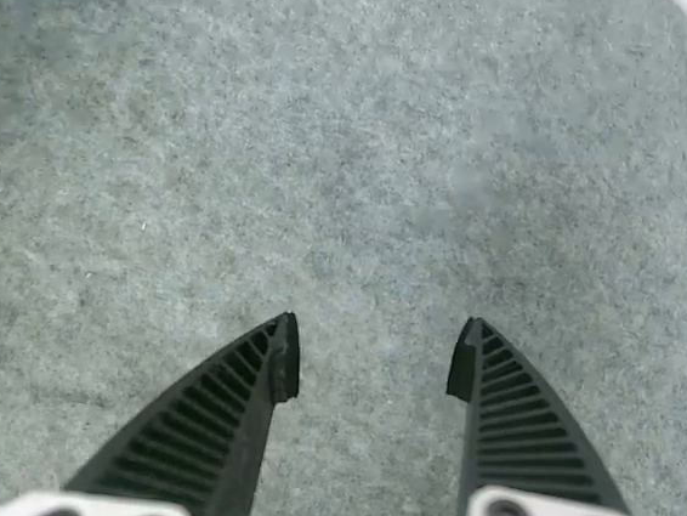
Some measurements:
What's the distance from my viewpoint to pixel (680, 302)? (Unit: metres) 0.337 metres.
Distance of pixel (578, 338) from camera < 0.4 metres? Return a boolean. True
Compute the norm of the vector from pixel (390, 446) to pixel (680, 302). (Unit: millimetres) 194 millimetres.
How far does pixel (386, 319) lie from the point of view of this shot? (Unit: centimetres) 29.9 centimetres.
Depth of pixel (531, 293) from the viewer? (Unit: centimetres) 31.7 centimetres.
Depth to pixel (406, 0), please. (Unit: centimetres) 30.0 centimetres.
